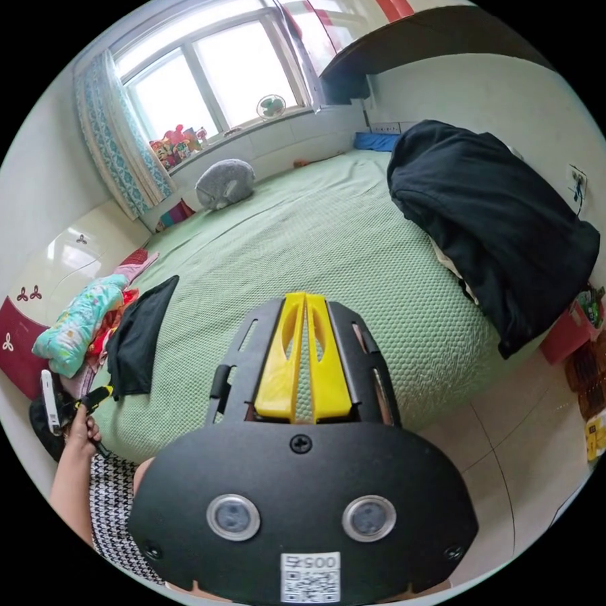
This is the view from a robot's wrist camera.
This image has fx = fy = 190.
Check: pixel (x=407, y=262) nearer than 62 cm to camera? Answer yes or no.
Yes.
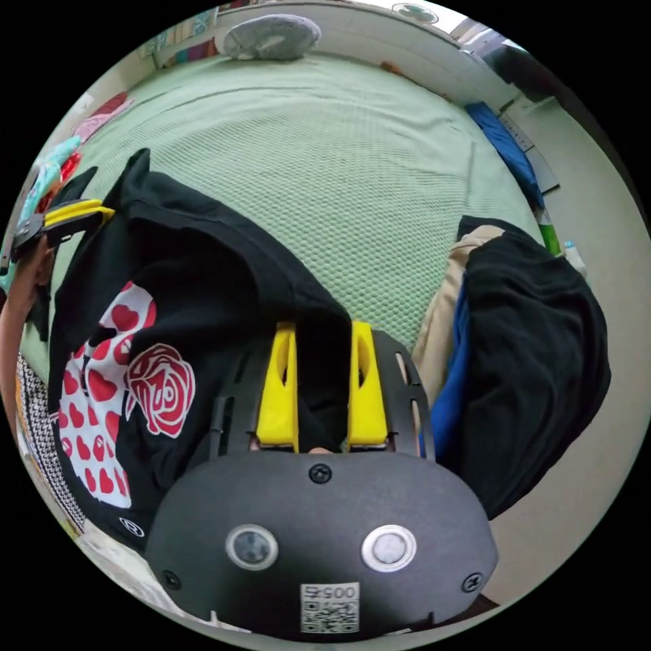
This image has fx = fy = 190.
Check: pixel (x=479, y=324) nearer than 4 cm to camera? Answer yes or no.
No.
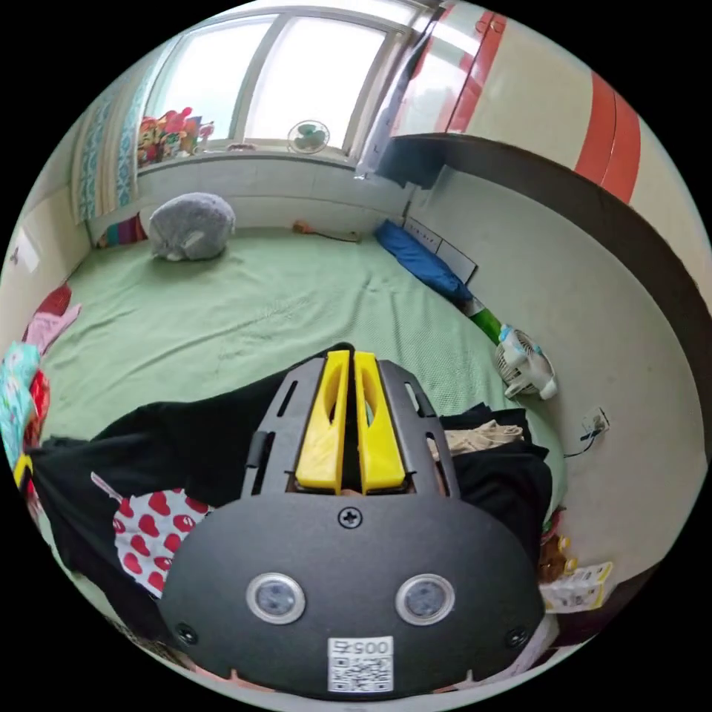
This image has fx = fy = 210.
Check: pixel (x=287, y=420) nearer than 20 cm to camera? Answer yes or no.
Yes.
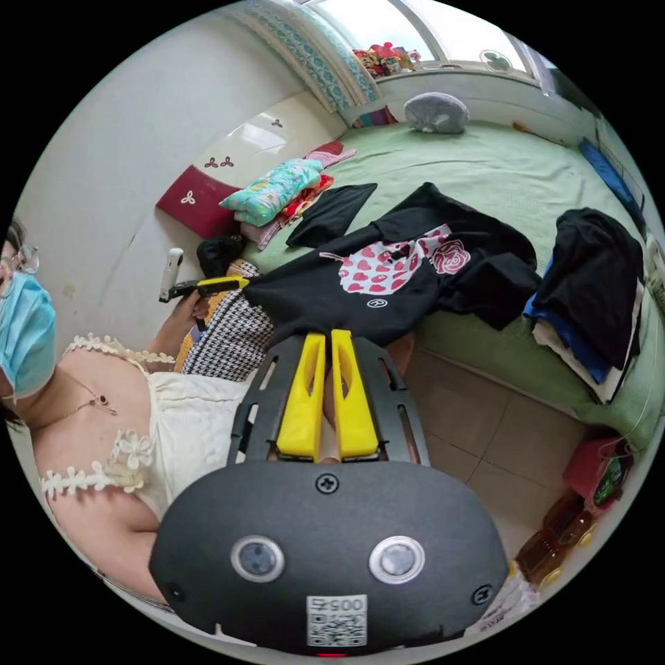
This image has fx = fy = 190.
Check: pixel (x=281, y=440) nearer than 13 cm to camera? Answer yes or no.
Yes.
